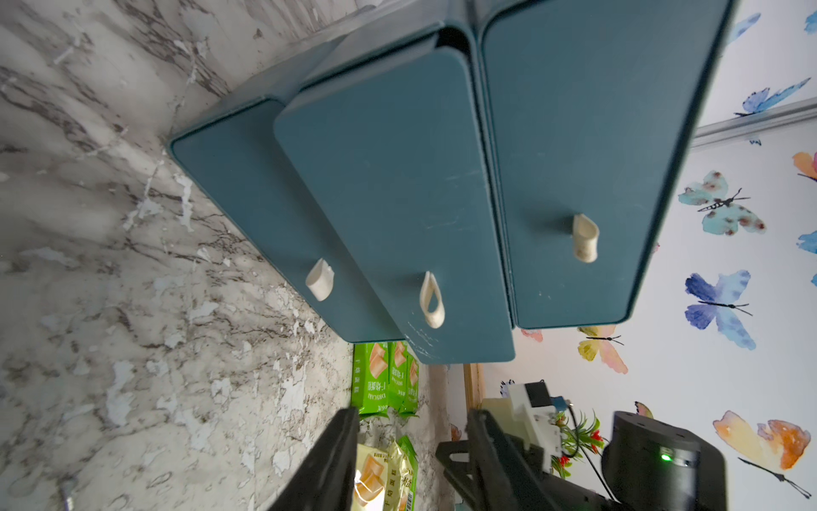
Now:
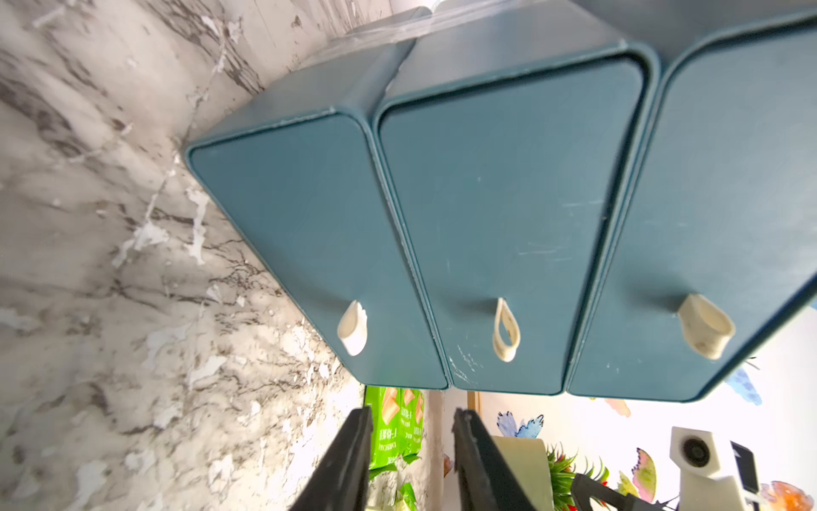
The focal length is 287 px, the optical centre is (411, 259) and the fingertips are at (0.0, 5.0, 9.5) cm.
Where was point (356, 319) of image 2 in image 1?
[321, 271]
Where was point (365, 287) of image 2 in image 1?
[324, 249]
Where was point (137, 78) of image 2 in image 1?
[128, 93]
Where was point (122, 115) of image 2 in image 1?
[120, 120]
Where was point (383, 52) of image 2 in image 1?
[319, 49]
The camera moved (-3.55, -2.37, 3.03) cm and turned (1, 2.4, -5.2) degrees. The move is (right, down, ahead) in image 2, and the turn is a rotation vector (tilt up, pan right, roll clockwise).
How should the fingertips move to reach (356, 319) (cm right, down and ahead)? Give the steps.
In image 1: (321, 271)
Lens distortion: small
Without the rotation = (321, 271) rotated by (-1, -2.4, 5.2) degrees = (307, 267)
Parallax in y = 267 - 319 = -52 px
Pixels from centre = 267 - 259 = 8 px
Depth = (focal length * move down - pixels from centre * move ahead) / parallax = (287 * (-2.37) - 8 * 3.03) / (-52) = (-680.19 - 24.24) / (-52) = -704.43 / (-52) = 13.5 cm
Right of the camera: about -2.6 cm
Down from the camera: about 2.6 cm
Offset = (right, down, depth) - fingertips = (-2.6, 2.6, 13.5) - (0.0, 5.0, 9.5) = (-2.6, -2.4, 4.0) cm
Between the fingers? no
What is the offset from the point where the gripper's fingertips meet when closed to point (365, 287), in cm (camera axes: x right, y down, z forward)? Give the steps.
In image 1: (324, 249)
Lens distortion: small
Without the rotation = (324, 249) rotated by (-1, -2.4, 5.2) degrees = (312, 245)
Parallax in x = 312 - 365 = -53 px
Pixels from centre = 312 - 411 = -99 px
Depth = (focal length * move right - pixels from centre * move ahead) / parallax = (287 * (-3.55) - (-99) * 3.03) / (-53) = (-1018.85 - (-299.97)) / (-53) = -718.88 / (-53) = 13.6 cm
Right of the camera = (x - centre x) * depth / focal length = (365 - 411) * 13.6 / 287 = -2.2 cm
Down from the camera = (y - centre y) * depth / focal length = (287 - 259) * 13.6 / 287 = 1.3 cm
Offset = (right, down, depth) - fingertips = (-2.2, 1.3, 13.6) - (0.0, 5.0, 9.5) = (-2.2, -3.7, 4.1) cm
Between the fingers? no
